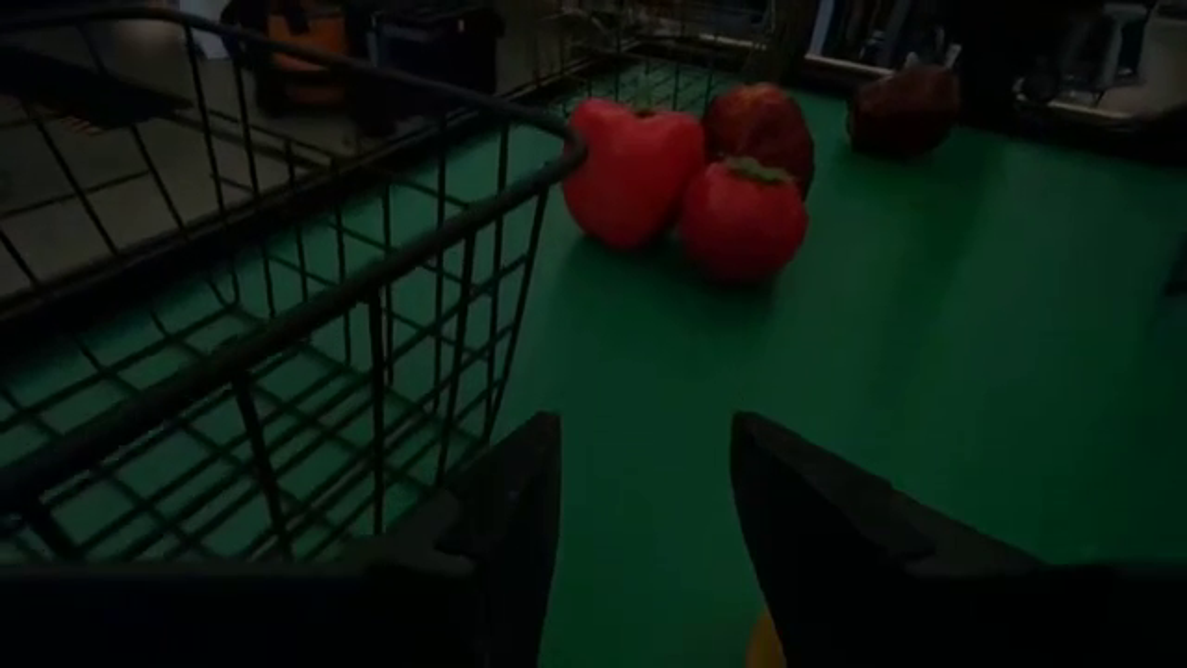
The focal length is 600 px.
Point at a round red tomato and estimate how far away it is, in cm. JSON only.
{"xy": [744, 216], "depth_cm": 29.4}
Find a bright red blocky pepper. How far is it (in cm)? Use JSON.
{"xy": [624, 188], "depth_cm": 31.7}
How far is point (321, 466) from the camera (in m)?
0.220
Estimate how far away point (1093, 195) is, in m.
0.475
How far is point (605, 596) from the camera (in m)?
0.188
